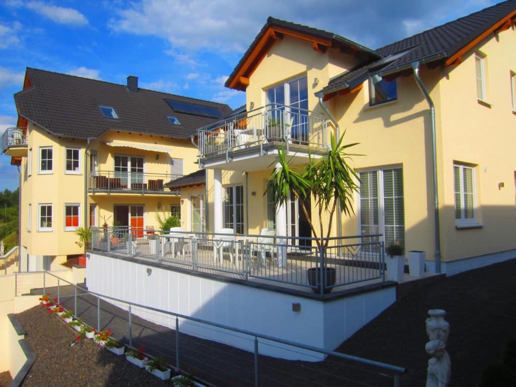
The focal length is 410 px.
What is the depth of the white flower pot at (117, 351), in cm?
873.4
